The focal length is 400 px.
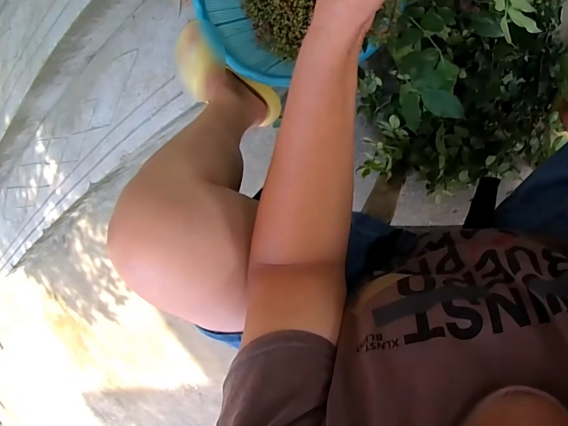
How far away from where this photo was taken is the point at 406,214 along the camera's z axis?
0.87 m

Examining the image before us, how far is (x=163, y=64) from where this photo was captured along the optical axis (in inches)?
31.53

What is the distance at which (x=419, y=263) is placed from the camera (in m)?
0.36

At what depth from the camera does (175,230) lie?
13.16 inches

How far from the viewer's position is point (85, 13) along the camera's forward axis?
2.213ft

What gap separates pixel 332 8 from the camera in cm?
25.6

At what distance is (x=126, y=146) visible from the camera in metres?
0.93

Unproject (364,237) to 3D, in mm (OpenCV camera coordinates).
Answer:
(98, 31, 486)

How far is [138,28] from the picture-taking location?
0.80 meters

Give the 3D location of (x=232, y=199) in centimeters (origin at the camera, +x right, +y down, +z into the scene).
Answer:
(-5.3, -1.3, 41.3)

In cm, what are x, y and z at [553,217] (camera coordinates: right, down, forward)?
(28.9, 0.8, 36.6)

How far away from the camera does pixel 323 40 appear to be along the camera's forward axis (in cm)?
26.8
